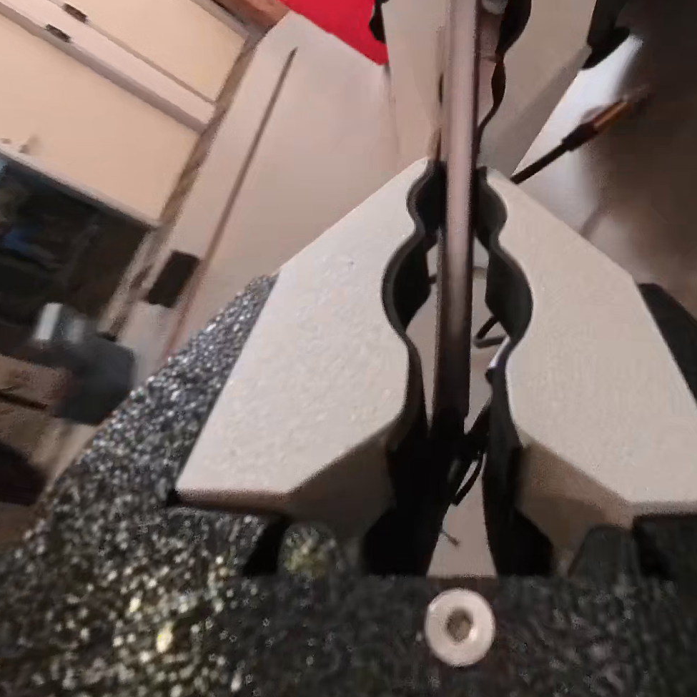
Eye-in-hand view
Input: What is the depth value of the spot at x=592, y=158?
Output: 22.4 centimeters.
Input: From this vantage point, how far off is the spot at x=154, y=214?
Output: 432.4 centimeters.
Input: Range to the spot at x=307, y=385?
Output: 8.2 centimeters.
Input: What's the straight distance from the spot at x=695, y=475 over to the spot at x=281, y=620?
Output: 4.6 centimeters.
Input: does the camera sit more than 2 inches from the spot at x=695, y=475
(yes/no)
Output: Yes.
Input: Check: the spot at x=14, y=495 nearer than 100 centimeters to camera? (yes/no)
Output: No.
